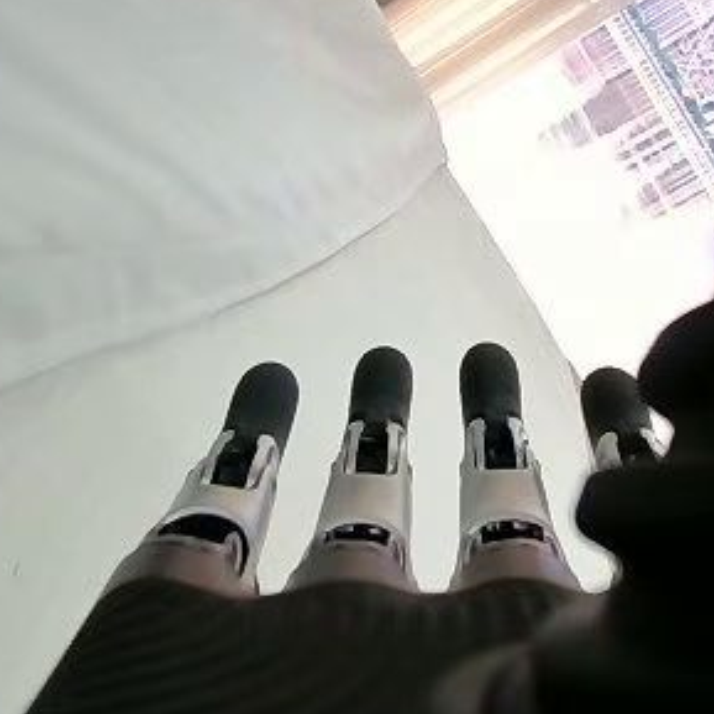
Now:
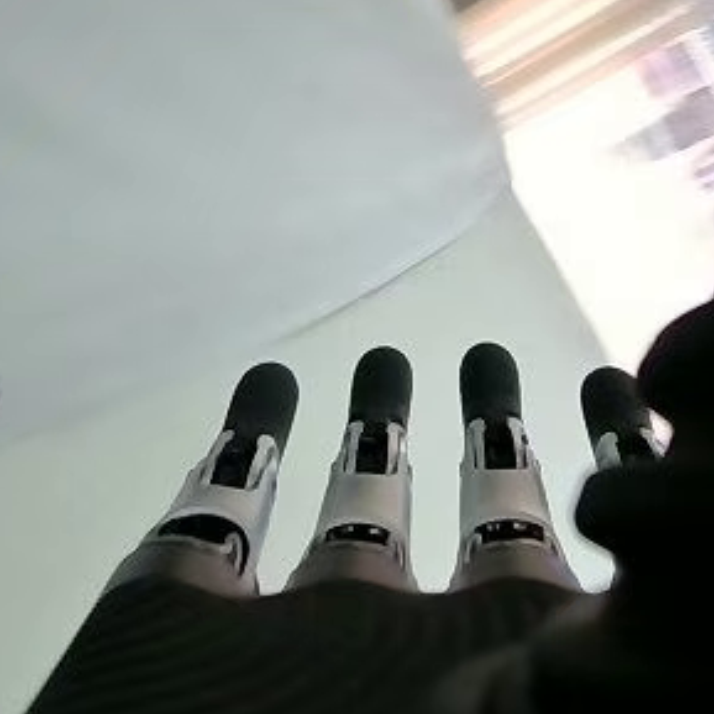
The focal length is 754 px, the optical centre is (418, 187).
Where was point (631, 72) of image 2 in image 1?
[554, 60]
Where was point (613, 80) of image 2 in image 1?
[538, 67]
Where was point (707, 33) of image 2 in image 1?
[622, 19]
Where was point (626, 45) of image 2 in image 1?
[548, 33]
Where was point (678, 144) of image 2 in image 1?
[602, 128]
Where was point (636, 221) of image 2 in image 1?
[568, 204]
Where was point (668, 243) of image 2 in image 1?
[600, 223]
